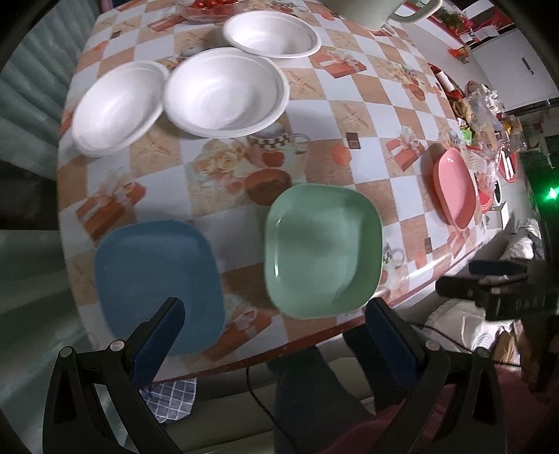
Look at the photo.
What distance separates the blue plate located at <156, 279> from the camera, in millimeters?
205 mm

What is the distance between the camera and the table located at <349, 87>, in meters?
0.244 m

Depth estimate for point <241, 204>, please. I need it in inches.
9.1 in

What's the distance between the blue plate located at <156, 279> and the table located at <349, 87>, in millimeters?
356 mm

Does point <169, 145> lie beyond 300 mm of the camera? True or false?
false

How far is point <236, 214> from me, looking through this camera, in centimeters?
23.0 cm

